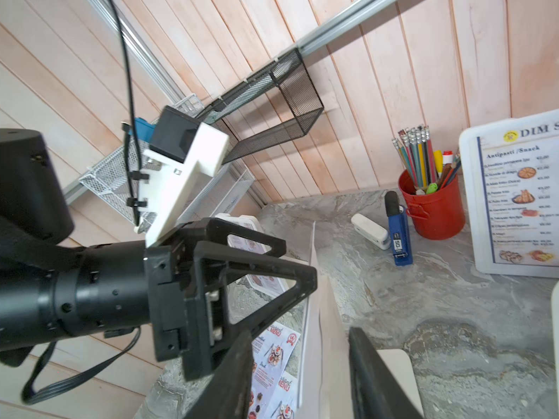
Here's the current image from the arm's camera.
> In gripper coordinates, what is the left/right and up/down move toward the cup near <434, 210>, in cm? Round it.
23 centimeters right, 10 centimeters down.
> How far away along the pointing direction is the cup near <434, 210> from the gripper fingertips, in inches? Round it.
12 inches.
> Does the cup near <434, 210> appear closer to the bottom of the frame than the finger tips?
No.
